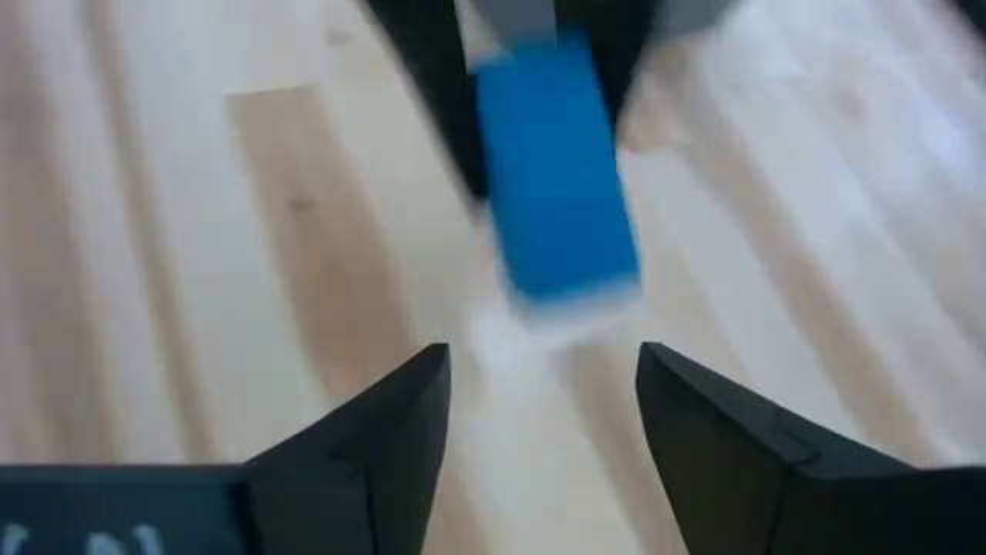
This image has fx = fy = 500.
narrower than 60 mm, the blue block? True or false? True
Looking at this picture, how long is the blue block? 61 mm
